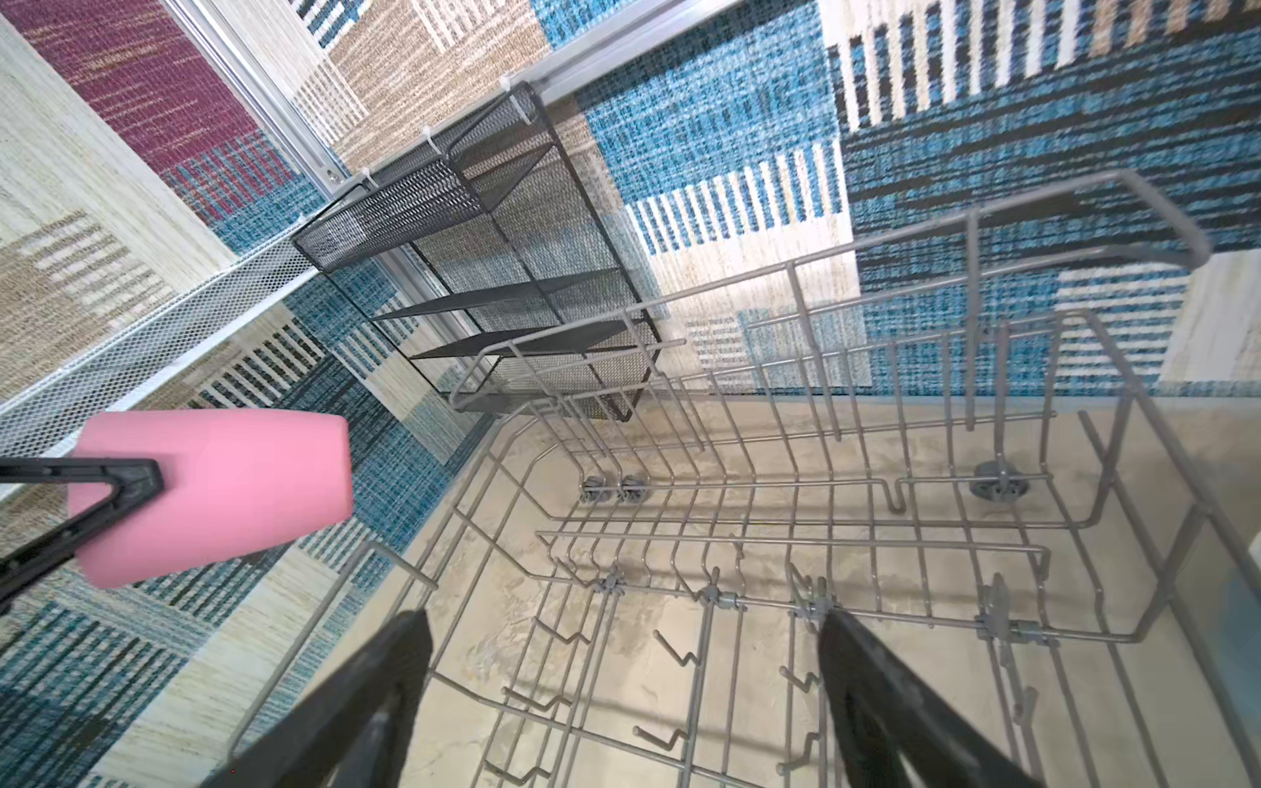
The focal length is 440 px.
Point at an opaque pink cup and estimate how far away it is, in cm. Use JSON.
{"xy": [256, 469], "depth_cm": 22.5}
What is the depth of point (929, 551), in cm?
35.1
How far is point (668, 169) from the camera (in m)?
0.43
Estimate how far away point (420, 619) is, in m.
0.09
